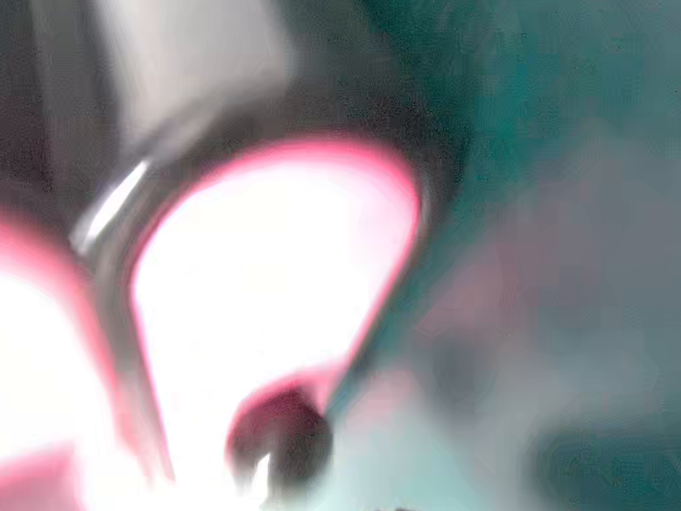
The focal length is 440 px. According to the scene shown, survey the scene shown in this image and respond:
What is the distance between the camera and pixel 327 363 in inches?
4.76

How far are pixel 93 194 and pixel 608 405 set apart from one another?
7.9 centimetres

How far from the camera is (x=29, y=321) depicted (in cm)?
6.9

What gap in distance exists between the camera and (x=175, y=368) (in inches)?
3.70

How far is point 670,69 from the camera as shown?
2.11 inches

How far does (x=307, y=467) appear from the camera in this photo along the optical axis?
11.3 cm

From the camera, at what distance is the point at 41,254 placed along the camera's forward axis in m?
0.062

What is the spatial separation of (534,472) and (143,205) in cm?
8.1

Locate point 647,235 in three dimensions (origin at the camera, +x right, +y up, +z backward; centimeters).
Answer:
(4.2, 0.2, -5.8)

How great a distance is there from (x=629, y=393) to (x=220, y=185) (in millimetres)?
65

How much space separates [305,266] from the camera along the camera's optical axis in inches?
3.18

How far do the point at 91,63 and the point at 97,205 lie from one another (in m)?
0.017

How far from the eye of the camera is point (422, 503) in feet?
0.390

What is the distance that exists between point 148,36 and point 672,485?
0.090 metres

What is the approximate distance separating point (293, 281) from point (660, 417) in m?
0.062

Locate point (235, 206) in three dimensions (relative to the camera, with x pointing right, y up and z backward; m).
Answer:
(-0.014, 0.006, -0.063)

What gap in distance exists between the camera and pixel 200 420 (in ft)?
0.394

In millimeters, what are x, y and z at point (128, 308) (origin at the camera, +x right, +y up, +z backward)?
(-31, -8, -69)
